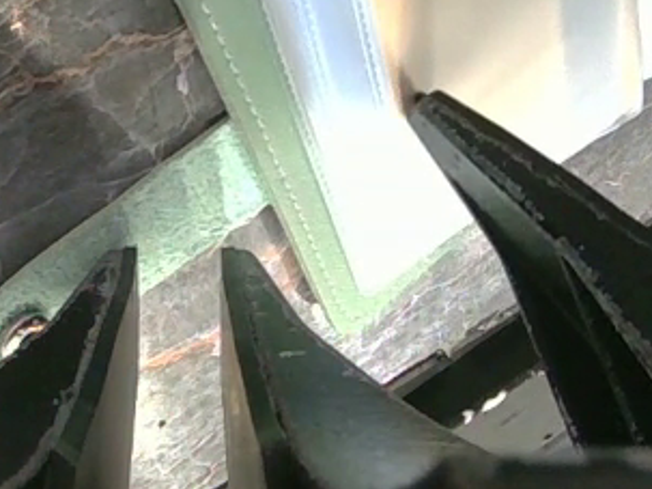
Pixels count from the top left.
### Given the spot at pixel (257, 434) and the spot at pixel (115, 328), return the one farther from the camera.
the spot at pixel (115, 328)

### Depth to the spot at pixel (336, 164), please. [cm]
16.1cm

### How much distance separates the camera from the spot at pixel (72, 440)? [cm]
7.6cm

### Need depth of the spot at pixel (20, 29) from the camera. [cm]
11.5cm

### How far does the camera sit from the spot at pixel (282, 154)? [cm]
15.3cm

